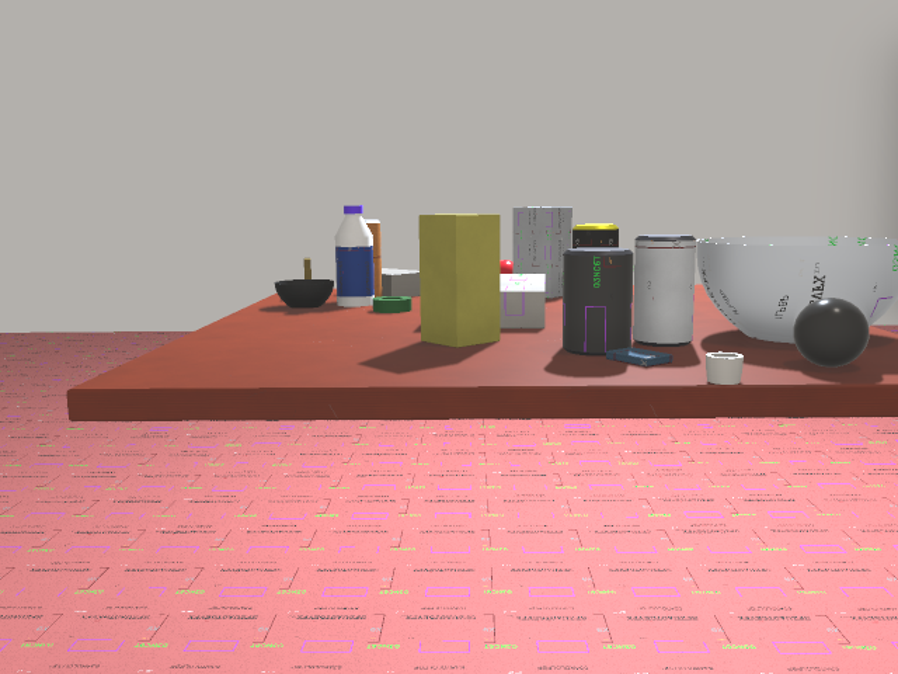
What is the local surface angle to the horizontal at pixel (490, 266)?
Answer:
approximately 90 degrees
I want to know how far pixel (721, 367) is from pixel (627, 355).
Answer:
approximately 118 millimetres
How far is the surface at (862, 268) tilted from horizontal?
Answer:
approximately 83 degrees
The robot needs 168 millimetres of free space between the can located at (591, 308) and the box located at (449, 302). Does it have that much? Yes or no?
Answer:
no
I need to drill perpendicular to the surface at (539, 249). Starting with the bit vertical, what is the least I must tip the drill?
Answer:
approximately 90 degrees
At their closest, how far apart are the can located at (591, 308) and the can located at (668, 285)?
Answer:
approximately 25 millimetres
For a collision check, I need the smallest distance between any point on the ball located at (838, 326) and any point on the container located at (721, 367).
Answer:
approximately 86 millimetres
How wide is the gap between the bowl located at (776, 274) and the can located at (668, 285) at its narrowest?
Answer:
approximately 22 millimetres
